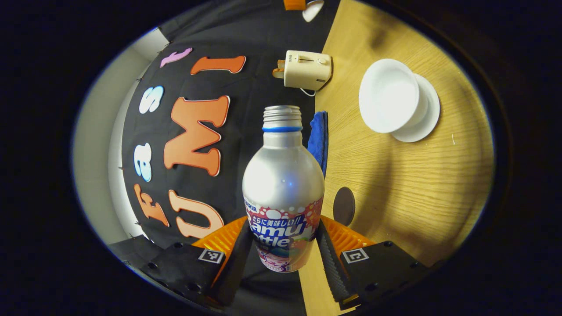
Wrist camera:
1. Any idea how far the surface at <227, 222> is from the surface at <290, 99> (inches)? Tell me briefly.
The distance is about 25.3 in.
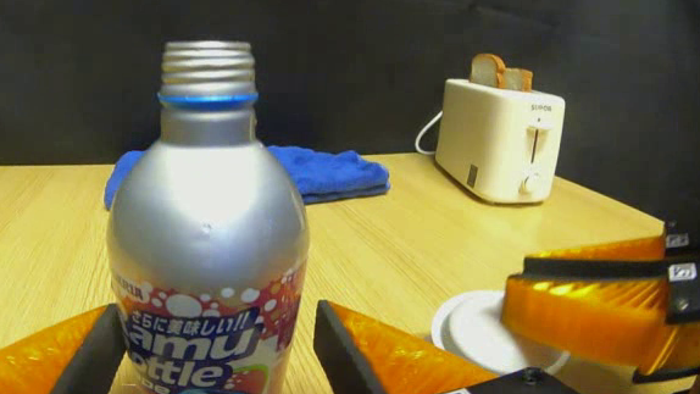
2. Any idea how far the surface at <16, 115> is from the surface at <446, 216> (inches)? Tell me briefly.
The distance is about 23.4 in.
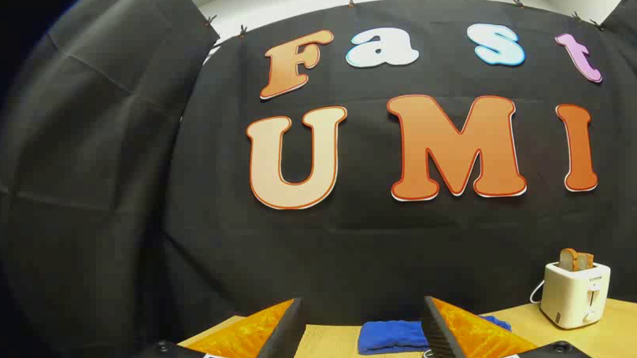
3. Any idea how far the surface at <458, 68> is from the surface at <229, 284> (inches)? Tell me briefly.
The distance is about 39.2 in.
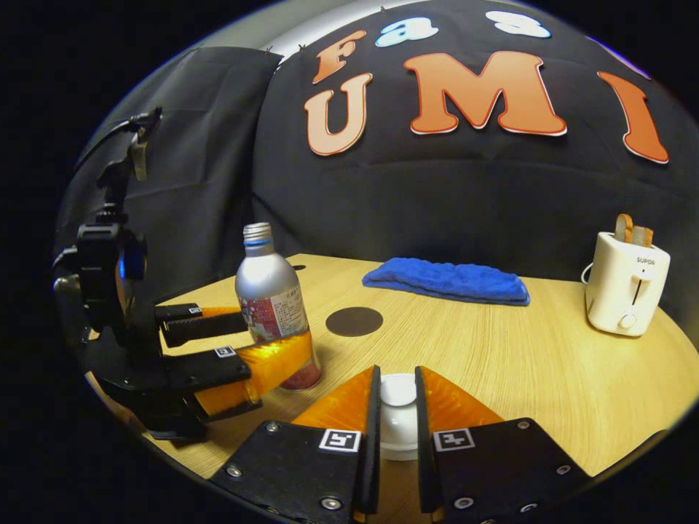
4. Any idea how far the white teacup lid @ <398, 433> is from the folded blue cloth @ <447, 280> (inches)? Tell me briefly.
The distance is about 16.4 in.
